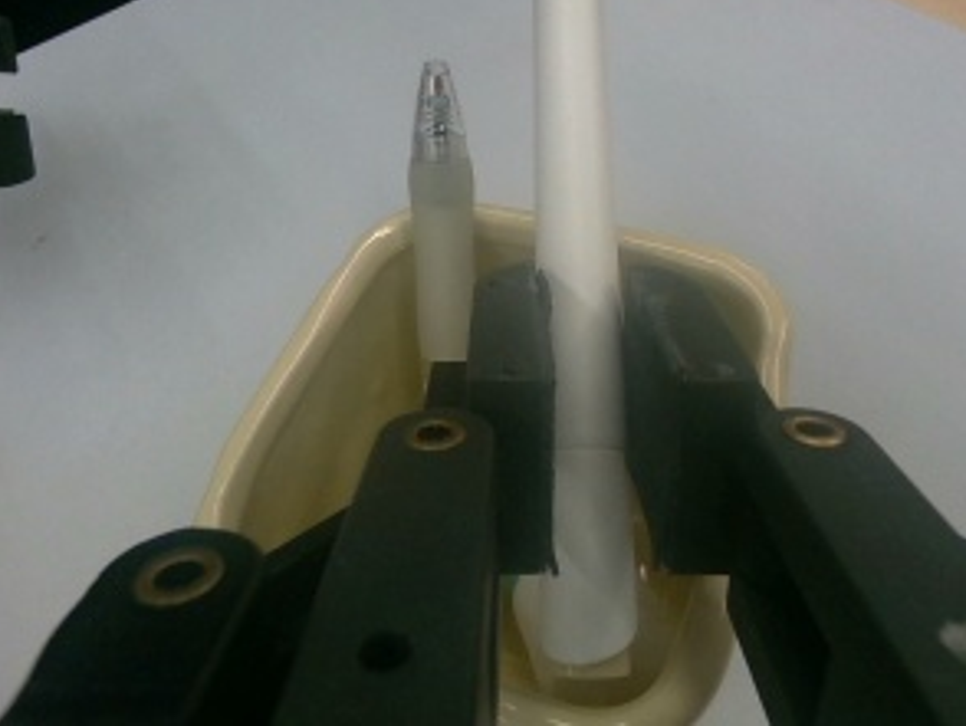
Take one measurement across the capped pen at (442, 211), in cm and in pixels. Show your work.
Physical size ≈ 1.1 cm
Edges: (412, 211), (474, 211)
Size in pixels = 474 - 412 = 62 px
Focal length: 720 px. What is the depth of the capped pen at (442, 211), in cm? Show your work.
Distance = focal length · physical size / size in pixels = 720 · 1.1 / 62 = 12.8 cm
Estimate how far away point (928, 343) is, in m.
0.229
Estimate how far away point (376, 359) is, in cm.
14.6
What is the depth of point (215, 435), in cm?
24.1
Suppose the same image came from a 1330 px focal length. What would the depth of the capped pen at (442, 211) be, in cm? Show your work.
Distance = focal length · physical size / size in pixels = 1330 · 1.1 / 62 = 23.6 cm
